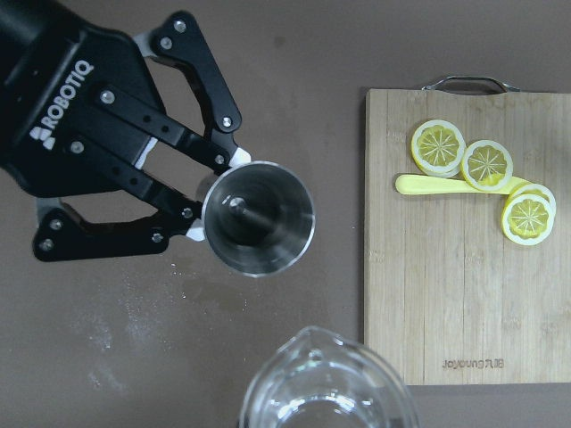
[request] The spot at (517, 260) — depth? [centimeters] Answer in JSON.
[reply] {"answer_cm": 46.4}
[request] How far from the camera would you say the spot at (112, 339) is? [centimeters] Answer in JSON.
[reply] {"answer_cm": 45.7}
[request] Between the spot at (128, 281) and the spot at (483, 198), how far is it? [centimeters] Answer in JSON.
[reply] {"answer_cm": 40.5}
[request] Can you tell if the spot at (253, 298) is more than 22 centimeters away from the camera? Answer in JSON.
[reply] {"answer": true}
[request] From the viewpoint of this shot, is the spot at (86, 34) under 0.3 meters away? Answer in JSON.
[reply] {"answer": true}
